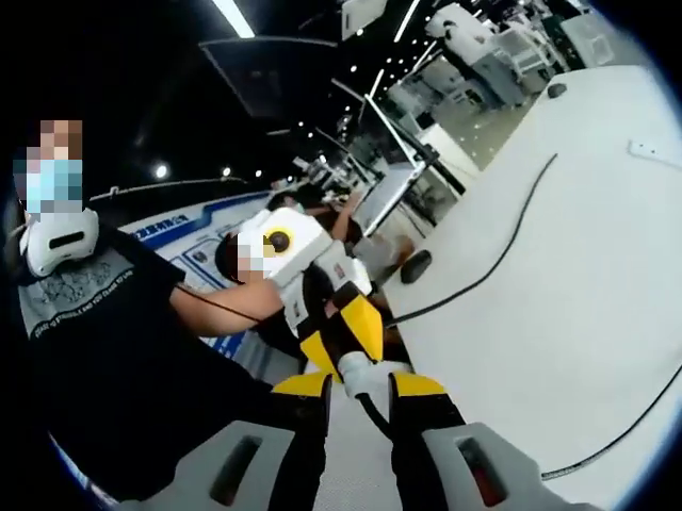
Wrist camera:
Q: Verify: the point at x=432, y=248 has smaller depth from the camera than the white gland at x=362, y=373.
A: No
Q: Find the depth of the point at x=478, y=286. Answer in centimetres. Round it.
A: 35 centimetres
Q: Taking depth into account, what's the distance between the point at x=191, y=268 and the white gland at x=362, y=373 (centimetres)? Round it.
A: 189 centimetres
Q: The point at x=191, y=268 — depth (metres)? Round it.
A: 1.49 metres
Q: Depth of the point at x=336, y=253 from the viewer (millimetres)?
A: 222 millimetres
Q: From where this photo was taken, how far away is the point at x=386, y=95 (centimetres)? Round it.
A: 410 centimetres
